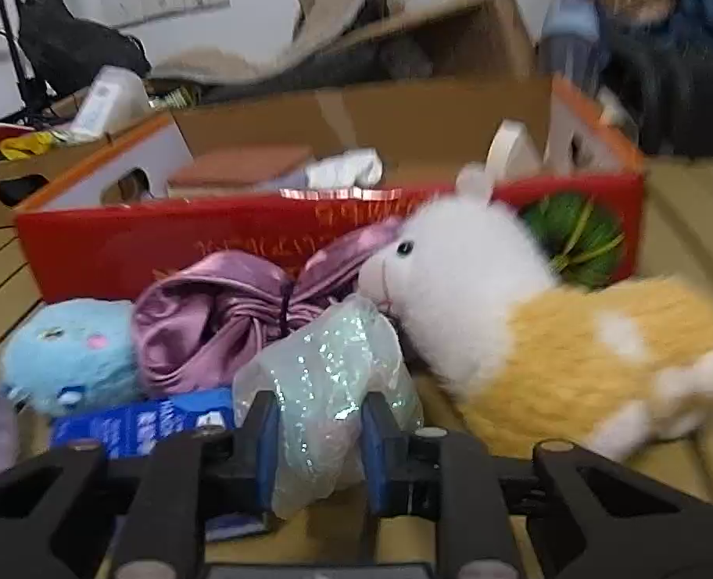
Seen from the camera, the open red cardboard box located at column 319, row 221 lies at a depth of 25.2 centimetres.
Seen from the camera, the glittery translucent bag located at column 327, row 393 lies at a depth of 14.1 centimetres.
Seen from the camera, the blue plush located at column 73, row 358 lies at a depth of 21.7 centimetres.
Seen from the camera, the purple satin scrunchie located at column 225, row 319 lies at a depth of 22.8 centimetres.
